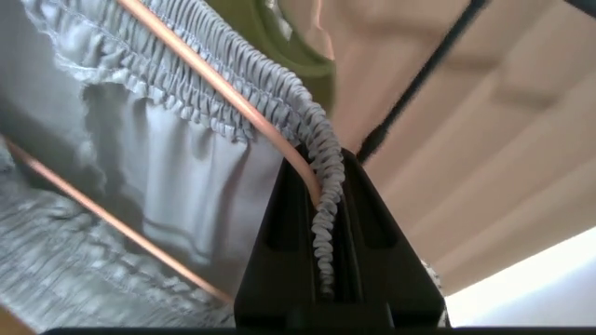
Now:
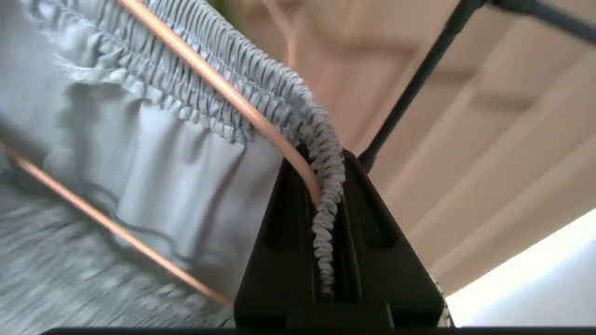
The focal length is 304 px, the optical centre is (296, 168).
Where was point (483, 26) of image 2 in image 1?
[513, 15]
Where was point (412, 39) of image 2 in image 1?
[437, 22]
